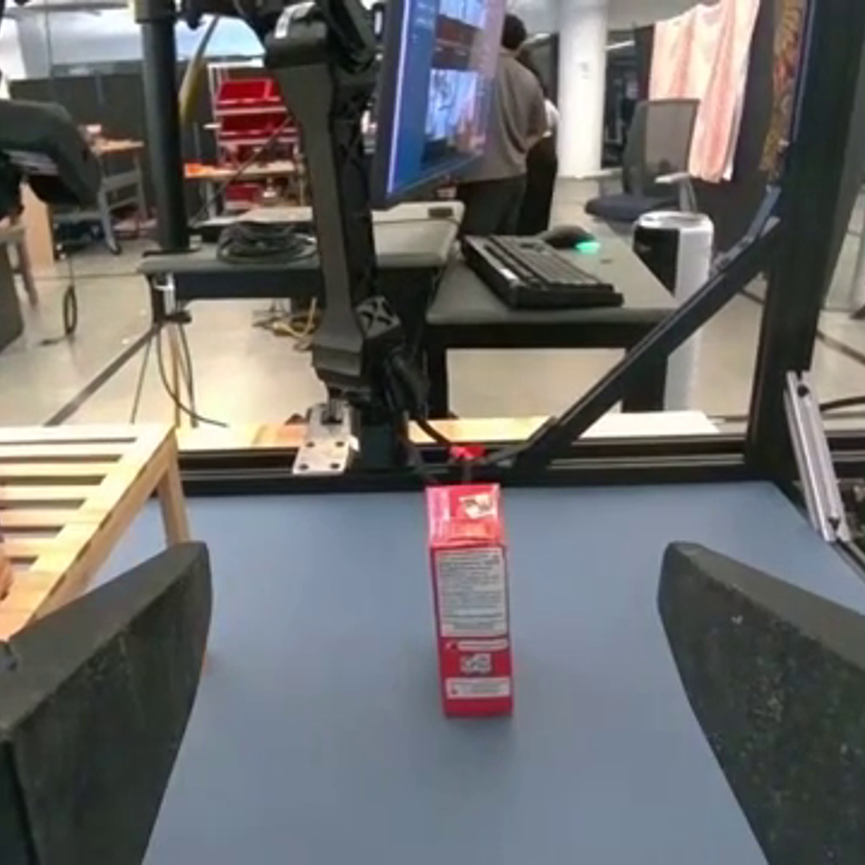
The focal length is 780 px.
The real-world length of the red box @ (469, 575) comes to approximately 13.3 cm.
